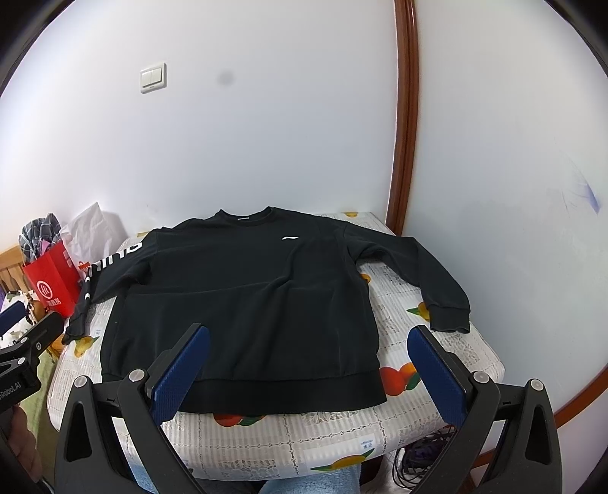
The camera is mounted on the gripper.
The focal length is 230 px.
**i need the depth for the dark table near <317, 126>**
Not in view

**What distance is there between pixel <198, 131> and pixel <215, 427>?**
~75.5 cm

